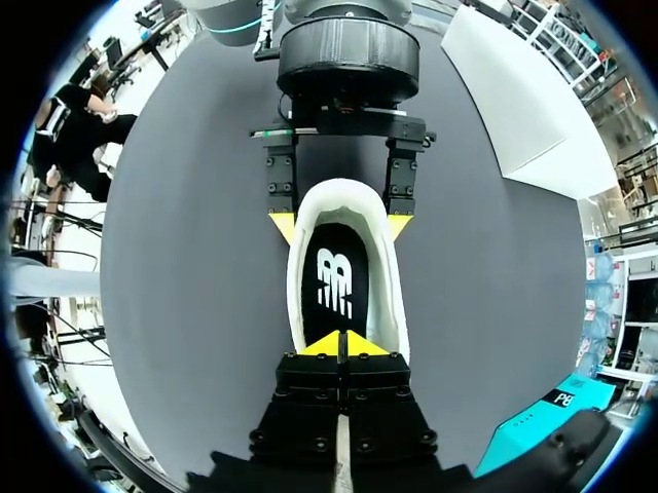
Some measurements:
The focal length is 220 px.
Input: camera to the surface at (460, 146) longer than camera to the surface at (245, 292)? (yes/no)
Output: yes
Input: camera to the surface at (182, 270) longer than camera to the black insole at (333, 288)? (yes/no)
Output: yes
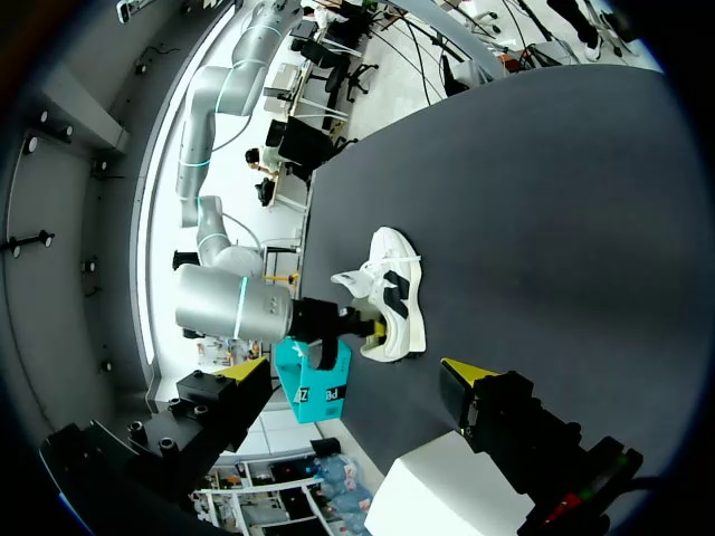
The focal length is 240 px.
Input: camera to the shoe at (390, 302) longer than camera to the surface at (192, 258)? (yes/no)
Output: no
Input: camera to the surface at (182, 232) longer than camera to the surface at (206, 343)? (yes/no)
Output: no
